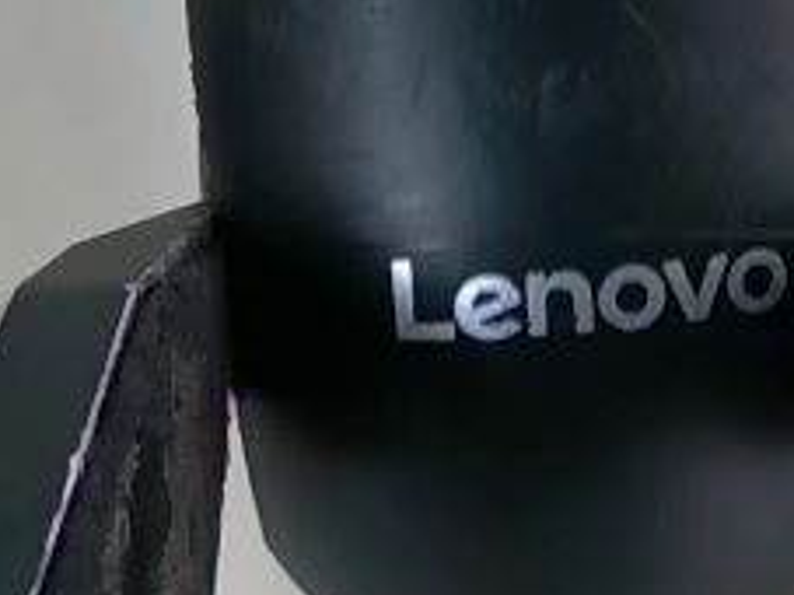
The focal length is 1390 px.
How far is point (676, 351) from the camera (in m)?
0.087
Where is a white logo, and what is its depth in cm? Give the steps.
Location: (634, 295)
Edge pixels: (394, 302), (786, 288)
Apparent span = √((786 - 394)² + (302 - 288)²) = 392 px
True span ≈ 2.5 cm
Depth = focal length · true span / apparent span = 1390 · 2.5 / 392 = 8.9 cm
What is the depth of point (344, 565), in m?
0.094
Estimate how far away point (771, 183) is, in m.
0.090
